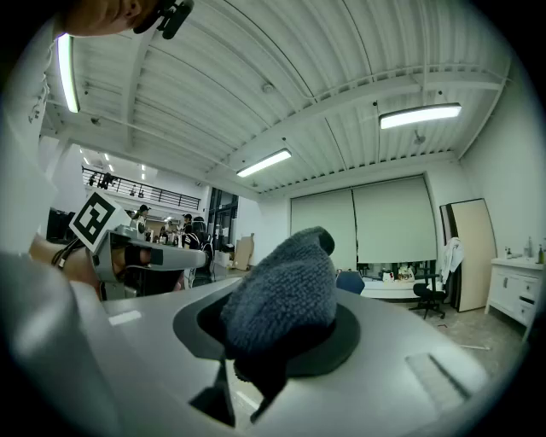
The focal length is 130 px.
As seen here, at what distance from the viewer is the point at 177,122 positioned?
1.52 meters

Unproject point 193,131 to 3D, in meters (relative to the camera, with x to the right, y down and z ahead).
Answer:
(-1.309, -1.435, 1.769)

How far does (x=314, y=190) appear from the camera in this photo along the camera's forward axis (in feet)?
11.06

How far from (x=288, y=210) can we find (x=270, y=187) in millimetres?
943

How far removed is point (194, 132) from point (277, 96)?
4.880 feet

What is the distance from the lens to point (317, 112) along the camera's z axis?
126.0 centimetres

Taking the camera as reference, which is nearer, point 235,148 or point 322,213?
point 235,148

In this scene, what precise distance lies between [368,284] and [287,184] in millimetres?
3302

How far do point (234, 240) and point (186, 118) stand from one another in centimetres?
489.0

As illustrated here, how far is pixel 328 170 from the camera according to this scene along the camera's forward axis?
2.88 m

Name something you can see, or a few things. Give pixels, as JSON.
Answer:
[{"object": "dark cloth", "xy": [283, 293]}]

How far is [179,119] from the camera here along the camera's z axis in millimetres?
1469

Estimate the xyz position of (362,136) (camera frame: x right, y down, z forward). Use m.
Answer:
(1.527, -1.341, 1.686)

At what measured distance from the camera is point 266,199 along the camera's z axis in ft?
14.37

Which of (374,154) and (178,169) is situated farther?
(178,169)

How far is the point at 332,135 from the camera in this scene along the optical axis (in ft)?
5.96

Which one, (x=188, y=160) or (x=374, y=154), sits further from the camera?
(x=188, y=160)

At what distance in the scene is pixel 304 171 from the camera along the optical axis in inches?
118.63
